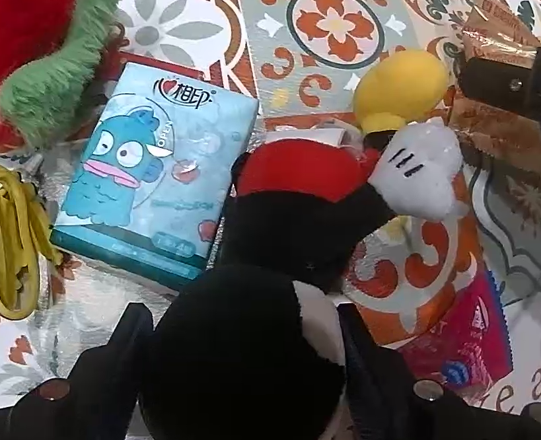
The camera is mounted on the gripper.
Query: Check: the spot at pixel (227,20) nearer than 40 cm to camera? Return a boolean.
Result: True
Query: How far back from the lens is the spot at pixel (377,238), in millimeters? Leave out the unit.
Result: 162
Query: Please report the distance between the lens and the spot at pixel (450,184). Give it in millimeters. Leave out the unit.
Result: 95
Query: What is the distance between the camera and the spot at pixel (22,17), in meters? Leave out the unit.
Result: 0.095
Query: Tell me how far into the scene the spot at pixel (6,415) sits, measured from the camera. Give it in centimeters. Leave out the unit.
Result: 6.6
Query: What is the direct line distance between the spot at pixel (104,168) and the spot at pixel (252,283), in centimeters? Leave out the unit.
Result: 6.3
